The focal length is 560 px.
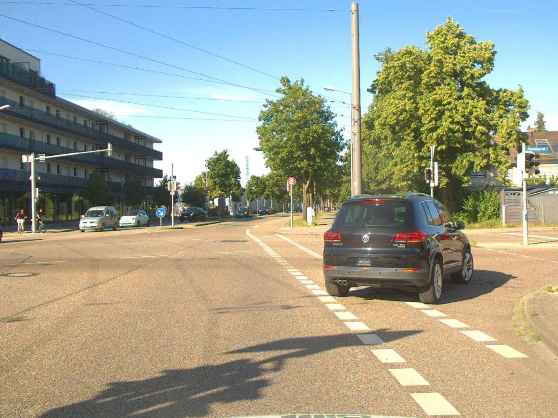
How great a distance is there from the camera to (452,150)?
104ft

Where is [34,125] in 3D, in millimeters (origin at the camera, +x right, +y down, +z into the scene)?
(-23965, -7779, 56003)

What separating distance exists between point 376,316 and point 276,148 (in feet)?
137

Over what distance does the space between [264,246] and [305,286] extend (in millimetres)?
9983

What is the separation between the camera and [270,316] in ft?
25.4

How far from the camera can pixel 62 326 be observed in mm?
7133

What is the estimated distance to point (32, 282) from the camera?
36.5 ft

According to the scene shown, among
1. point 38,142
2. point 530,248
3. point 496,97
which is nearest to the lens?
point 530,248

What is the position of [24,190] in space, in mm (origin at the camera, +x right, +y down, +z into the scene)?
(-23121, -1654, 51886)

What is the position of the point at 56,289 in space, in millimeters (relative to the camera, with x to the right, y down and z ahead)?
(-3972, 1374, 10187)

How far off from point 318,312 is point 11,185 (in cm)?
4842

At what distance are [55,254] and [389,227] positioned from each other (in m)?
12.0

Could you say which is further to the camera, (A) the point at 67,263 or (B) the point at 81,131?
(B) the point at 81,131

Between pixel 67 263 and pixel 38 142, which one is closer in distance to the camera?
pixel 67 263

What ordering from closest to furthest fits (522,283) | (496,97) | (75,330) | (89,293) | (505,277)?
(75,330)
(89,293)
(522,283)
(505,277)
(496,97)

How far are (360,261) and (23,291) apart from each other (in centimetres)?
603

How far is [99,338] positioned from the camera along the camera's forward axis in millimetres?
6494

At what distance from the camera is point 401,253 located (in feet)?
26.4

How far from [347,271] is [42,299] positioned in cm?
489

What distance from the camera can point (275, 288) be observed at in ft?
33.2

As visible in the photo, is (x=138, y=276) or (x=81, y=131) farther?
(x=81, y=131)

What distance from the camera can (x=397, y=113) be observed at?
29.8 m

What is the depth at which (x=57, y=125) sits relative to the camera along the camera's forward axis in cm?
6241
